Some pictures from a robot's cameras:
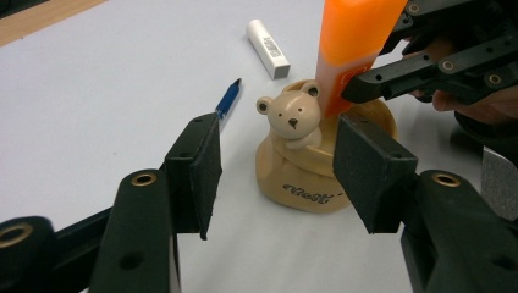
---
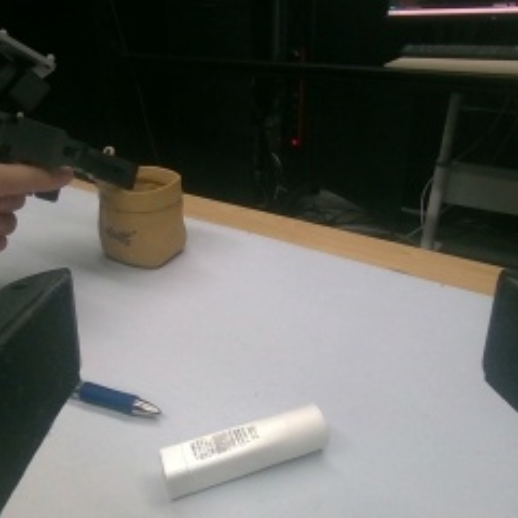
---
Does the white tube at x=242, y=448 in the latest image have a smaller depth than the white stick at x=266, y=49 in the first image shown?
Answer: Yes
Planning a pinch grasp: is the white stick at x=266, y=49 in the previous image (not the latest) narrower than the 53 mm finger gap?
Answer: Yes
